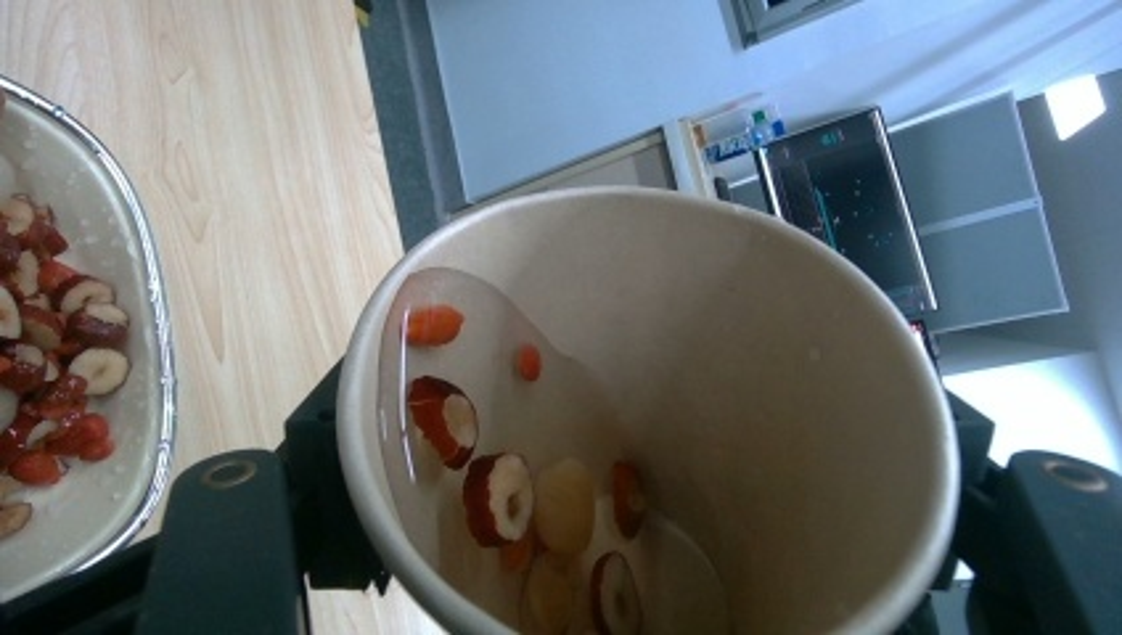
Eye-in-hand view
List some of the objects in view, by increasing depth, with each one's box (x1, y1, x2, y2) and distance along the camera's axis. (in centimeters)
1. orange goji berry: [405, 304, 463, 347], 10.9 cm
2. orange goji berry: [516, 344, 542, 381], 13.0 cm
3. orange goji berry: [8, 450, 61, 487], 15.5 cm
4. orange goji berry: [79, 437, 114, 463], 16.6 cm
5. orange goji berry: [37, 259, 77, 294], 16.8 cm
6. black monitor: [754, 108, 937, 318], 168.3 cm
7. grey cabinet: [889, 95, 1066, 333], 183.6 cm

